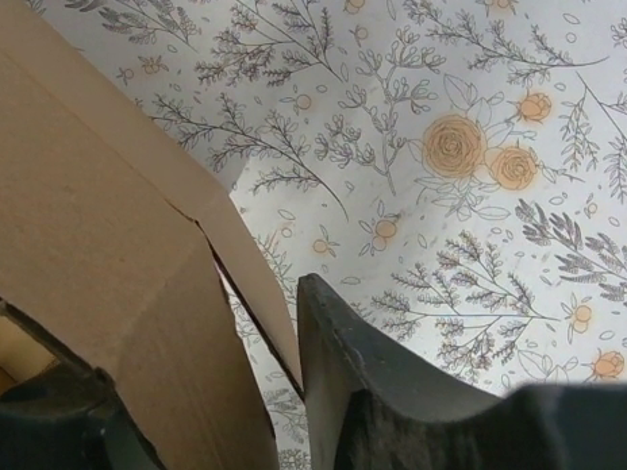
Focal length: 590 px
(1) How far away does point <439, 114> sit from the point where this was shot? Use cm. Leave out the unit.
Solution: 36.9
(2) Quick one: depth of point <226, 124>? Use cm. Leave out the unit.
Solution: 35.4
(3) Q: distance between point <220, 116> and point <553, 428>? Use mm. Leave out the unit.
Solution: 338
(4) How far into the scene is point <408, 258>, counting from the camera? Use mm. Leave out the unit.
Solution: 377
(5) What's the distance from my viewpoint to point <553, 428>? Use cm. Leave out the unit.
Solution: 3.4
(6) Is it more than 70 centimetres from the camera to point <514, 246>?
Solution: No
